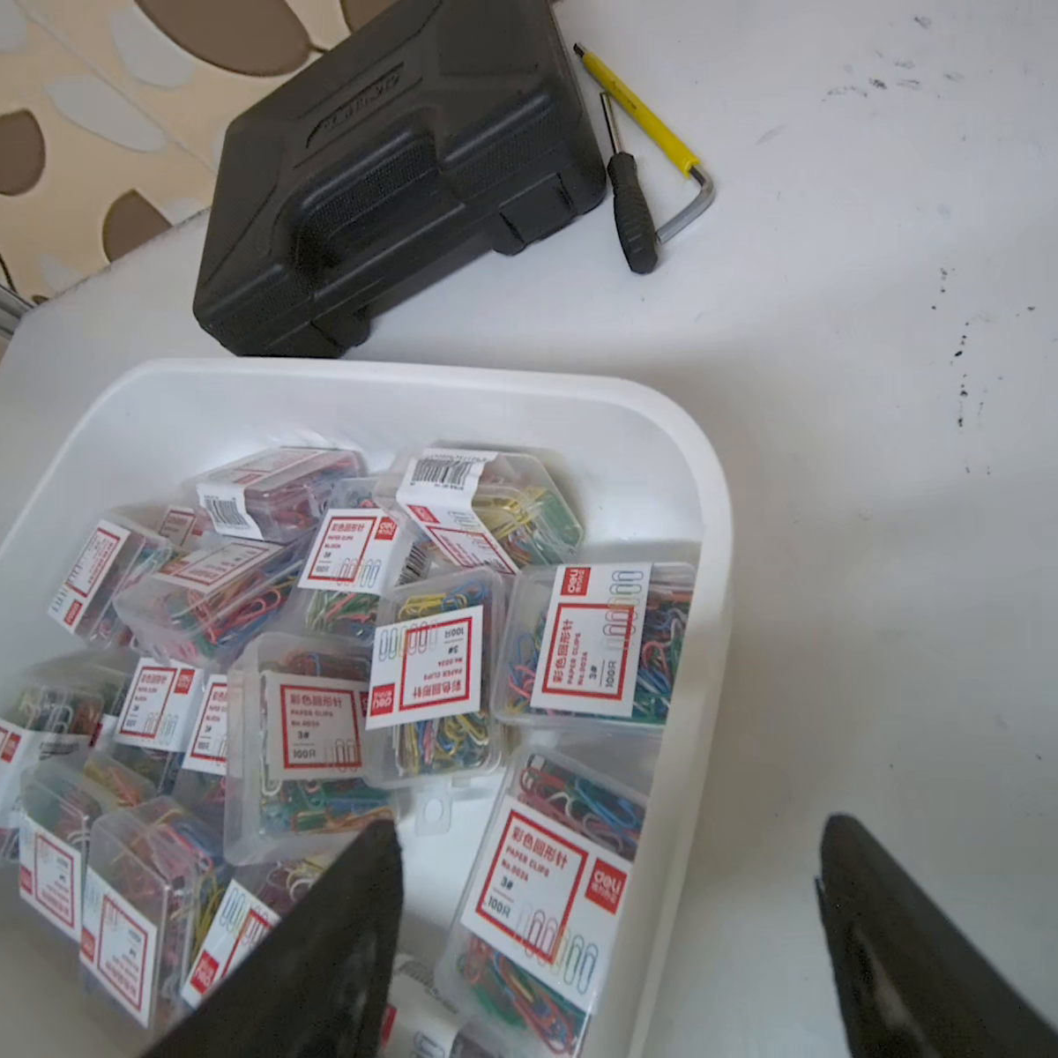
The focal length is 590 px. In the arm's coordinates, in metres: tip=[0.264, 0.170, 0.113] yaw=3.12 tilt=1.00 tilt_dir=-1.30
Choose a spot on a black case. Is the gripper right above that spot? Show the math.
Black case: at (417, 156)
Going straight down, the gripper lands at: (745, 852)
Offset right in the image ≈ -0.125 m
Offset up in the image ≈ 0.291 m
Image right, in the arm's axes = (cos(yaw), sin(yaw)) = (cos(3.12), sin(3.12)) = (-1.000, 0.022)
Image up, in the arm's axes = (-sin(yaw), cos(yaw)) = (-0.022, -1.000)
Move = offset right × image right + offset up × image up = -0.125 × (-1.000, 0.022) + 0.291 × (-0.022, -1.000) = (0.119, -0.294) m
Target = tip + move = (0.264, 0.170) + (0.119, -0.294) = (0.383, -0.124) m
Distance to move = √(0.119² + (-0.294)²) = 0.317 m
Lined up (within 0.02 m)? 0.317 ≥ 0.02, so no
